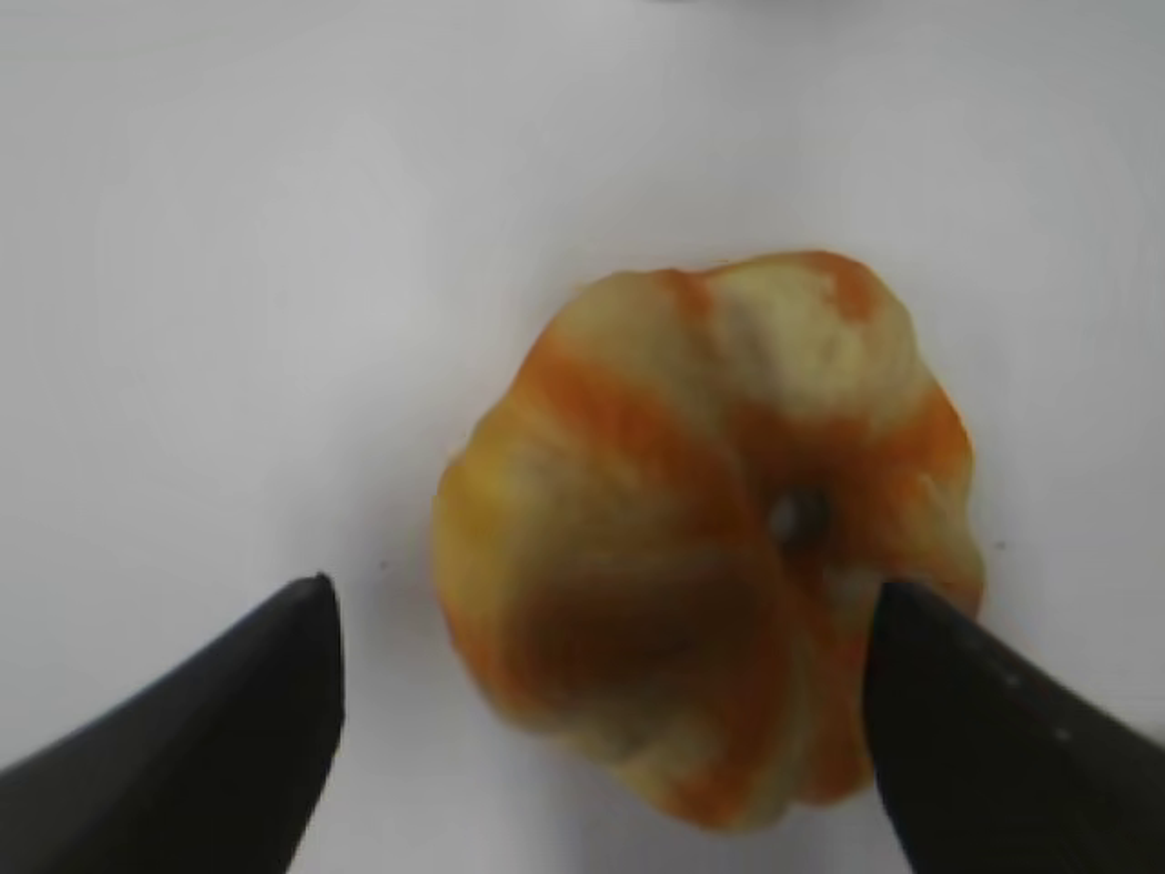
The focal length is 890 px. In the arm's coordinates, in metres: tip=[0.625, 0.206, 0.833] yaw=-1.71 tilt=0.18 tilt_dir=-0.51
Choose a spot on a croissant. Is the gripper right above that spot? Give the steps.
Croissant: at (710, 536)
Spot straight below the gripper: (597, 612)
Gap right in the image ≈ 0.018 m
Gap up in the image ≈ 0.012 m
Image right, in the arm's axes = (cos(yaw), sin(yaw)) = (cos(-1.71), sin(-1.71)) = (-0.139, -0.990)
Image up, in the arm's axes = (-sin(yaw), cos(yaw)) = (0.990, -0.139)
Move = gap right × image right + gap up × image up = 0.018 × (-0.139, -0.990) + 0.012 × (0.990, -0.139) = (0.009, -0.019) m
Goal = tip + move = (0.625, 0.206) + (0.009, -0.019) = (0.634, 0.187) m
Length of the move = √(0.009² + (-0.019)²) = 0.021 m
Lined up (within 0.02 m)? 0.021 ≥ 0.02, so no
